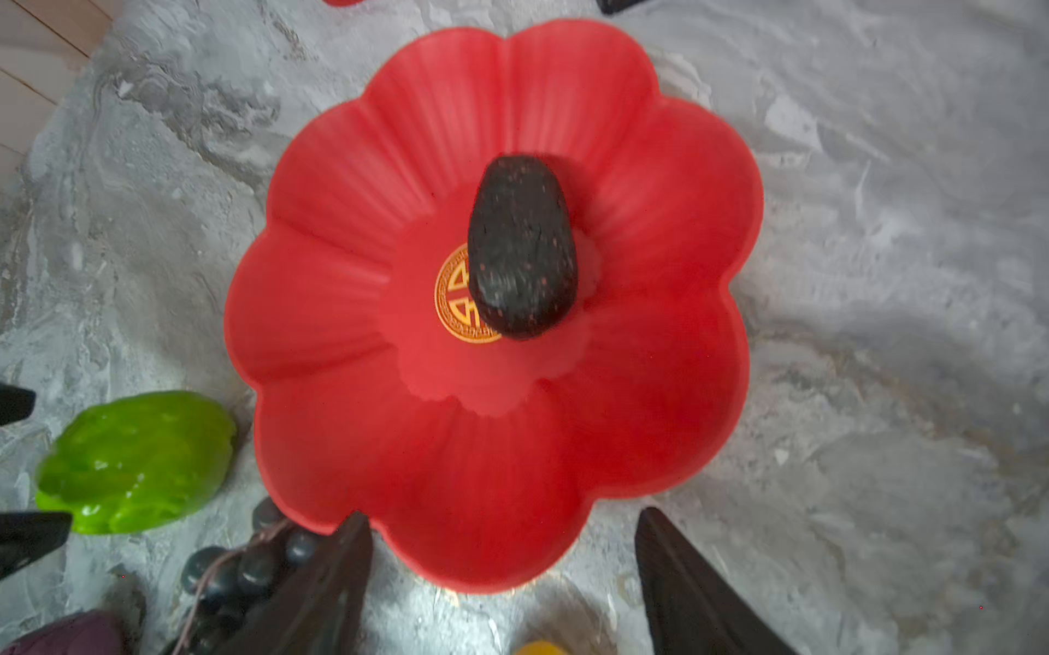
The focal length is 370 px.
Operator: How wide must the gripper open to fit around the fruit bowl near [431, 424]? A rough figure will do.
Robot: It's about 243 mm across.
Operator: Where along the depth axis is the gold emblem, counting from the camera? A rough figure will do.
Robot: I'd say 215 mm.
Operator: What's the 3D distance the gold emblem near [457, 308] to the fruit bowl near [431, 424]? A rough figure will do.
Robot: roughly 63 mm
